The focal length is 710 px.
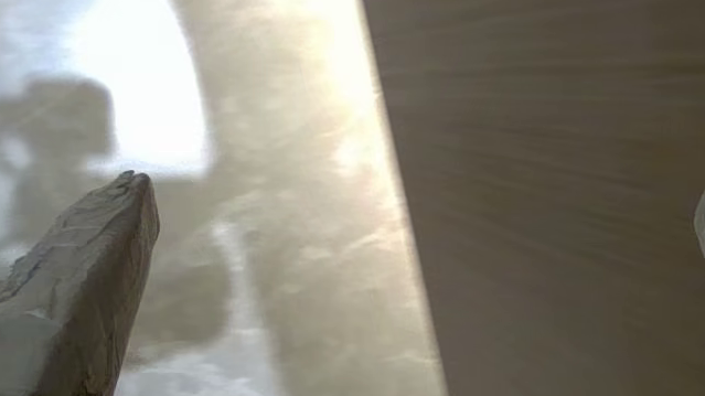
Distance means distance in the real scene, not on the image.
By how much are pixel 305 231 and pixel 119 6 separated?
0.210 m

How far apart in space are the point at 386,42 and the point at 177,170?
27.2cm

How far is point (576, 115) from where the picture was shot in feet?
0.635

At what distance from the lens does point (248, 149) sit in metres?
0.546

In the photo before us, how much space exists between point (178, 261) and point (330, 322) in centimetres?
13.2

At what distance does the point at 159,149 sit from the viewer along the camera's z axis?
52.4cm

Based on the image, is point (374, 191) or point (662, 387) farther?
point (374, 191)

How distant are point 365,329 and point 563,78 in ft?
1.394

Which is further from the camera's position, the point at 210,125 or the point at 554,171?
the point at 210,125

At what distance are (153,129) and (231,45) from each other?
83 millimetres

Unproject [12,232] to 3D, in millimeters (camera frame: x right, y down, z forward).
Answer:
(-236, 25, 502)

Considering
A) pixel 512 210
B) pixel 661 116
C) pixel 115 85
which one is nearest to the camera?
pixel 661 116

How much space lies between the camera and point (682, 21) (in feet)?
0.495

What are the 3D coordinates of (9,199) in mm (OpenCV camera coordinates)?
(-236, 2, 498)

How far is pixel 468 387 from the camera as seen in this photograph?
0.326 metres

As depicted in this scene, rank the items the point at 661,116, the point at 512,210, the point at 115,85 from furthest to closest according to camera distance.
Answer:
the point at 115,85, the point at 512,210, the point at 661,116

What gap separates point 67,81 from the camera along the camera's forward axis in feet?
1.646

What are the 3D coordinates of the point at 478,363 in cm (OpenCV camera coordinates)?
(5.6, 7.3, 30.9)

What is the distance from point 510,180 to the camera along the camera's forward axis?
237mm

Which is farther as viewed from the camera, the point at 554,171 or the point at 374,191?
the point at 374,191

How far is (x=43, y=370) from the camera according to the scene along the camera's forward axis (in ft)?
0.263

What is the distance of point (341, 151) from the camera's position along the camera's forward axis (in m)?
0.570

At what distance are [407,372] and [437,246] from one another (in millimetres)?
325
